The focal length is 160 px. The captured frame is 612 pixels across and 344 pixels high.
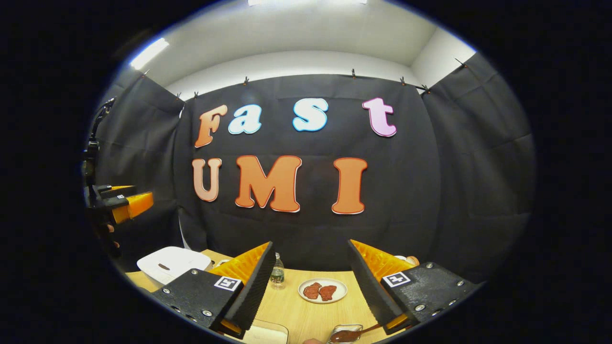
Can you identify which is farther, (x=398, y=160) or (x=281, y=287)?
(x=398, y=160)

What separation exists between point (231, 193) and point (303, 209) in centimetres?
40.6

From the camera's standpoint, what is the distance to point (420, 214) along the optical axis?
2.056 feet

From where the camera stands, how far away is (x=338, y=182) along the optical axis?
0.701 m

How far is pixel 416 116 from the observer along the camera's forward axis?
2.264ft

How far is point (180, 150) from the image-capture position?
32.07 inches

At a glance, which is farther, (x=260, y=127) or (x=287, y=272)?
(x=260, y=127)

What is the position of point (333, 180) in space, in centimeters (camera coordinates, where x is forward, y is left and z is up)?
(70.4, -12.6, -2.7)

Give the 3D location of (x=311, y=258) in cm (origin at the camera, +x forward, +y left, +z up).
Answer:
(67.8, -2.1, -48.2)

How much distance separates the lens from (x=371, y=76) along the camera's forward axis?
80.6 cm

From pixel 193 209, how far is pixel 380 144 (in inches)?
47.52

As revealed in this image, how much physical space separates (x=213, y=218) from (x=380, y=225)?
92.8 centimetres

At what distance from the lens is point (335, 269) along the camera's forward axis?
2.149ft

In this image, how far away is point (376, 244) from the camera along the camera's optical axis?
64.8 cm

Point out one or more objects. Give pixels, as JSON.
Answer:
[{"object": "kitchen-prop table", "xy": [296, 306]}]

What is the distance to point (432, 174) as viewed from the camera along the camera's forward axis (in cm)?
63.7

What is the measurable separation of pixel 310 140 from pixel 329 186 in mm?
266

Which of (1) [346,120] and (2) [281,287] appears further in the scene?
(1) [346,120]
